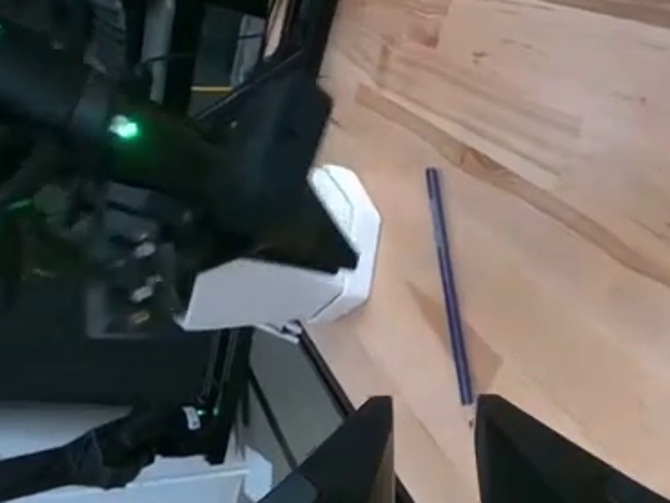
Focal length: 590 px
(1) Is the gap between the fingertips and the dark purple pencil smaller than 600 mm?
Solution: yes
